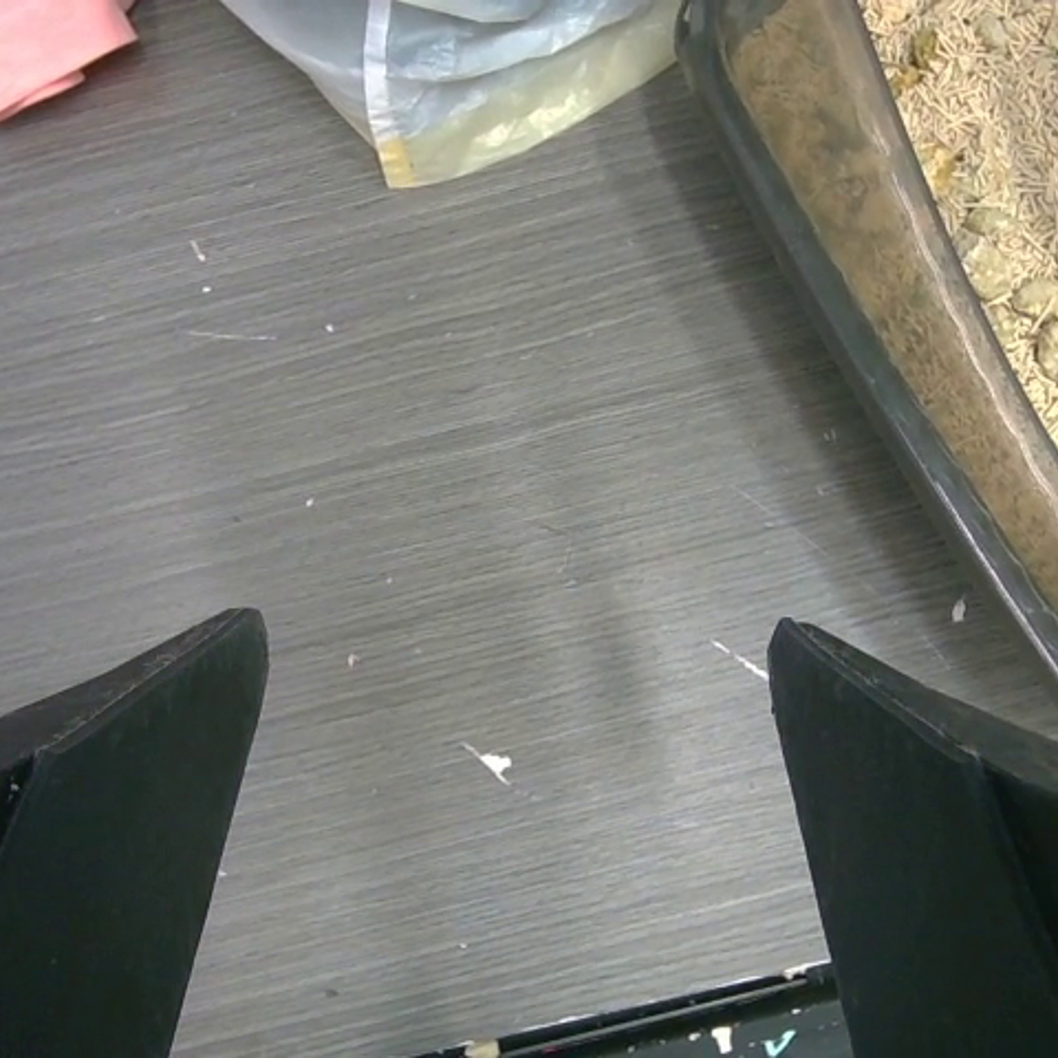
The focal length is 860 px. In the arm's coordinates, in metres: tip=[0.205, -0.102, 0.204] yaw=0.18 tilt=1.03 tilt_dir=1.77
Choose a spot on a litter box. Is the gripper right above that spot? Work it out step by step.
Litter box: at (799, 93)
Where the gripper would land: (531, 649)
Gap right in the picture ≈ 0.083 m
Gap up in the picture ≈ 0.174 m
Picture right, in the arm's axes = (cos(yaw), sin(yaw)) = (cos(0.18), sin(0.18)) = (0.984, 0.179)
Picture up, in the arm's axes = (-sin(yaw), cos(yaw)) = (-0.179, 0.984)
Move = gap right × picture right + gap up × picture up = 0.083 × (0.984, 0.179) + 0.174 × (-0.179, 0.984) = (0.051, 0.186) m
New position = tip + move = (0.205, -0.102) + (0.051, 0.186) = (0.256, 0.084) m
Distance to move = √(0.051² + 0.186²) = 0.193 m
Lined up (within 0.02 m)? 0.193 ≥ 0.02, so no
